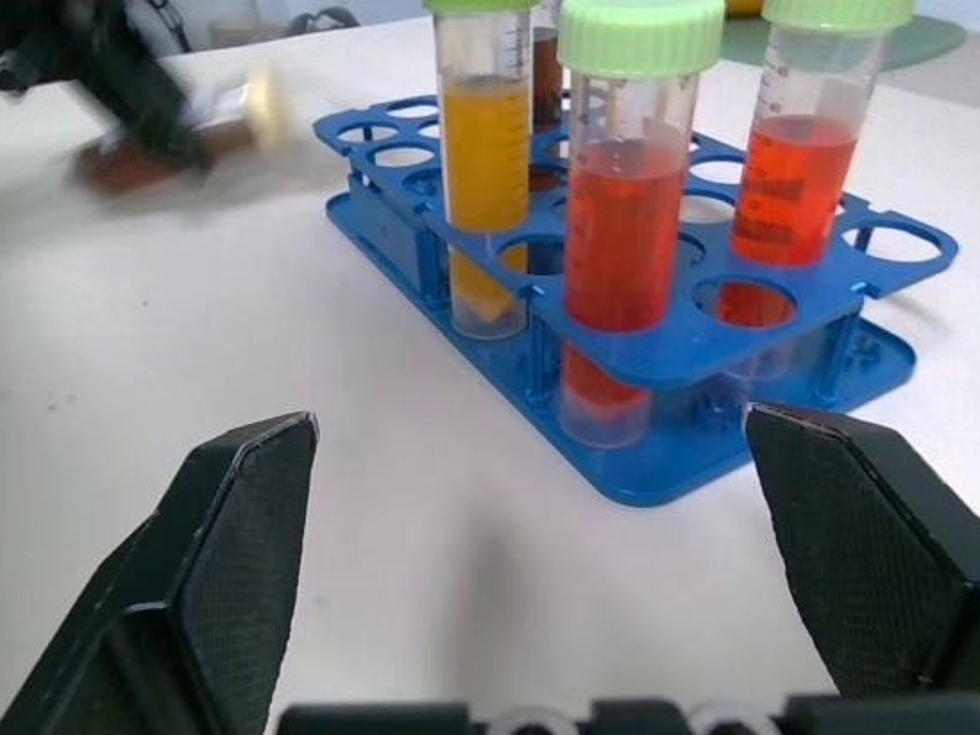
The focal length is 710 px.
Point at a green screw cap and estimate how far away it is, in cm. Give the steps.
Pixel: (610, 36)
Endpoints: (558, 39), (719, 39)
Apparent size = 719 - 558 = 161 px
Physical size ≈ 3.1 cm
Depth = focal length · physical size / apparent size = 710 · 3.1 / 161 = 13.7 cm
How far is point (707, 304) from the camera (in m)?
0.203
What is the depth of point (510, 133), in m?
0.209
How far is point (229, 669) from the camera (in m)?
0.069
